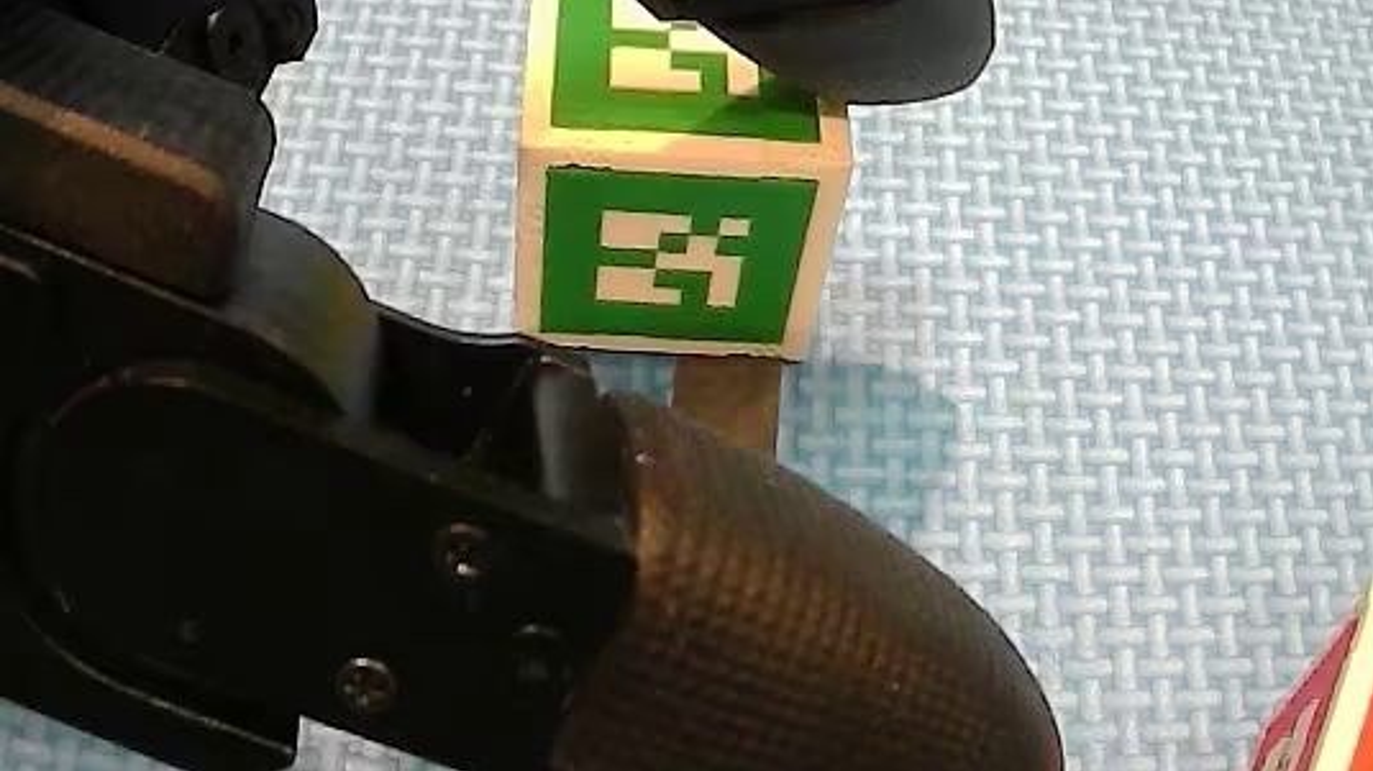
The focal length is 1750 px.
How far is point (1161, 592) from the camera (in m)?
0.178
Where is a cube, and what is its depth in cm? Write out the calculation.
Position in the image: (680, 175)
Edges: (522, 154), (846, 179)
Span in the image = √((846 − 522)² + (179 − 154)²) = 325 px
True span ≈ 3.1 cm
Distance = focal length × true span / span in the image = 1750 × 3.1 / 325 = 16.7 cm
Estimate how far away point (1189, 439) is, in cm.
19.1
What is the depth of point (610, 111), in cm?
16.6
